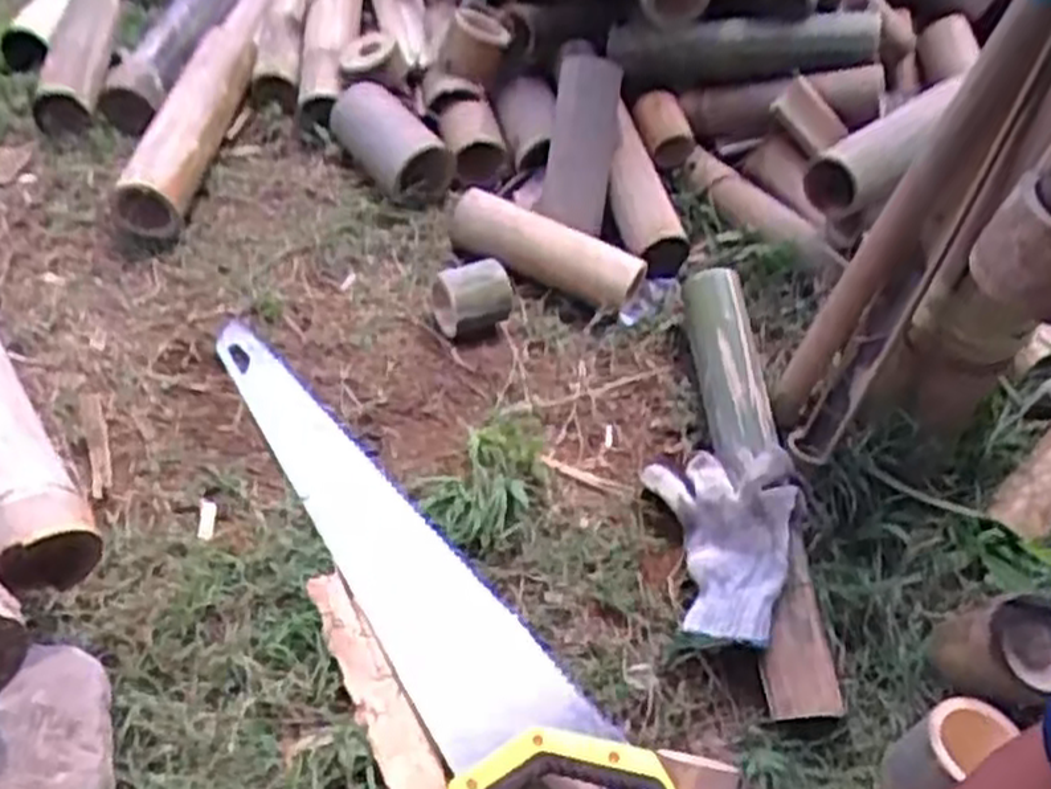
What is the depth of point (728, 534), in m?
0.791
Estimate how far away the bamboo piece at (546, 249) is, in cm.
97.7
